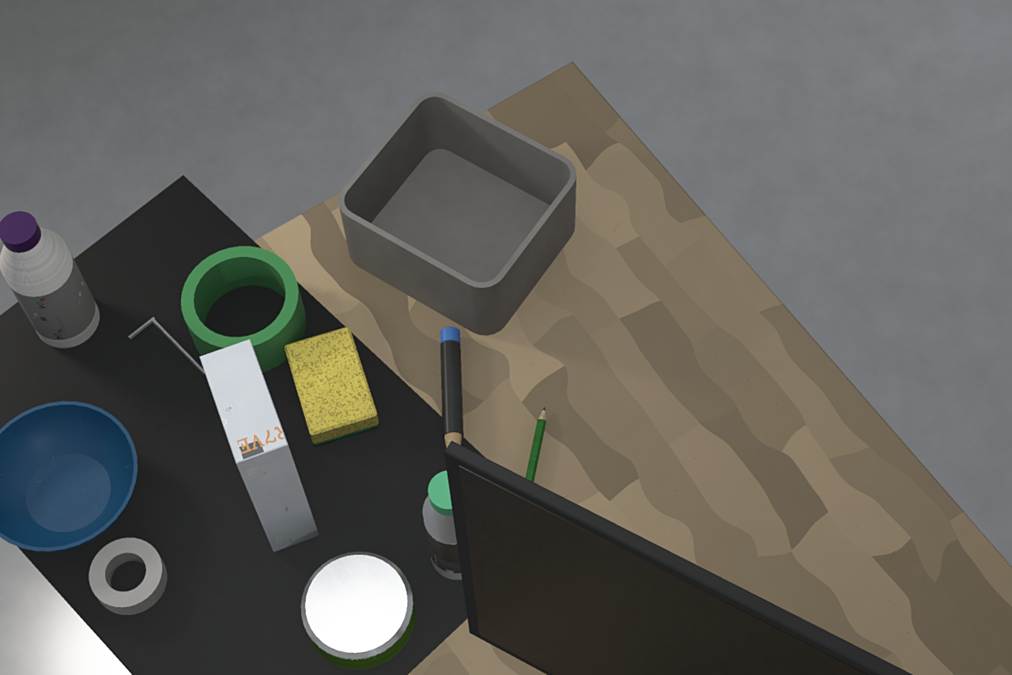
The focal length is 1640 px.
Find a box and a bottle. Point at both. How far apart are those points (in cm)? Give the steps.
Box: pixel (259, 444), depth: about 115.0 cm
Bottle: pixel (47, 281), depth: about 130.0 cm
Difference across the image: about 22.5 cm
Depth difference = 130.0 - 115.0 = 15.0 cm
Total distance = sqrt(difference across the image^2 + depth difference^2) = sqrt(22.5^2 + 15.0^2) = 27.0 cm
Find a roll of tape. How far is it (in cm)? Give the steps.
Pixel: (122, 556)
Opposite edges: (107, 544), (149, 608)
Span in pixels = sqrt((149 - 107)^2 + (608 - 544)^2) = 77 px
Physical span: about 6.1 cm
Depth = focal length * physical span / span in pixels = 1640 * 6.1 / 77 = 129.9 cm
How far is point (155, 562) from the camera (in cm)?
127.9
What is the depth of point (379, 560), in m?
1.26
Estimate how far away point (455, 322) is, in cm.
139.3
